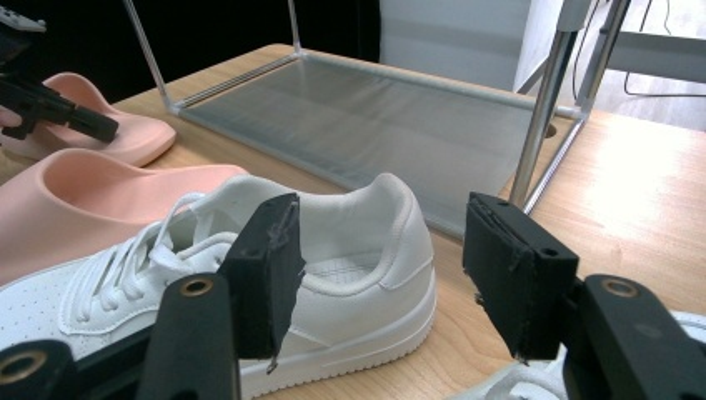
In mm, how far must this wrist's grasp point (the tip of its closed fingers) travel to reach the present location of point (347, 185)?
241

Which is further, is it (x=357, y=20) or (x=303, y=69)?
(x=357, y=20)

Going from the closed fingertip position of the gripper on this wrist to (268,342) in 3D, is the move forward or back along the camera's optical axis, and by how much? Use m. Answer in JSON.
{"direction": "back", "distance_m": 0.039}

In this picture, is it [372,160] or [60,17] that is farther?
[60,17]

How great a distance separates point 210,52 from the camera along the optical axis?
1.237 m

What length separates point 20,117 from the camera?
0.339 m

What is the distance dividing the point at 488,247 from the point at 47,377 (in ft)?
0.273

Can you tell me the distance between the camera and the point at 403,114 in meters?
0.461

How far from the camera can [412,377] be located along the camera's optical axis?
21.4cm

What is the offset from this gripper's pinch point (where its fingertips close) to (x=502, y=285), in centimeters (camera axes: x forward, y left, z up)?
(-3.2, -2.4, -1.3)

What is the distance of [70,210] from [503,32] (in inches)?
67.62

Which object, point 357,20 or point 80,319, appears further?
point 357,20

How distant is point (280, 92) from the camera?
540mm

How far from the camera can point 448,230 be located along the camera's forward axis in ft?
0.974

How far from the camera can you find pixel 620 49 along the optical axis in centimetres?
137.9

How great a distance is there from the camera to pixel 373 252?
24.5 centimetres

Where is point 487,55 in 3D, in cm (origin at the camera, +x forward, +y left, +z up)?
(165.3, -61.8, 65.8)

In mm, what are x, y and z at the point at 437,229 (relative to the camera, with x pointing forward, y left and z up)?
(304, -71, -25)

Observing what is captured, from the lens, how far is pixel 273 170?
0.389m

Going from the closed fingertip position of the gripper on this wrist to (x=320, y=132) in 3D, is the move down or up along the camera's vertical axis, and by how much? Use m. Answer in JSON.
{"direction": "up", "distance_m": 0.087}

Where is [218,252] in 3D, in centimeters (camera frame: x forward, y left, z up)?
(16.6, 6.1, -2.4)

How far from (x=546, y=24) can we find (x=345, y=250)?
1968mm

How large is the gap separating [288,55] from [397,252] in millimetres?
572

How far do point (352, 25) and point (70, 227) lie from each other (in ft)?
5.398

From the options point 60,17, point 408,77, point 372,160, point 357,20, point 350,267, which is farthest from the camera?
point 357,20

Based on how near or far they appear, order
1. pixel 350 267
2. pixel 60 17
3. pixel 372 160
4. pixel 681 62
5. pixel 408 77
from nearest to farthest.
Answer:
pixel 350 267 < pixel 372 160 < pixel 408 77 < pixel 60 17 < pixel 681 62

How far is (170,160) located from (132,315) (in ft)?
0.932
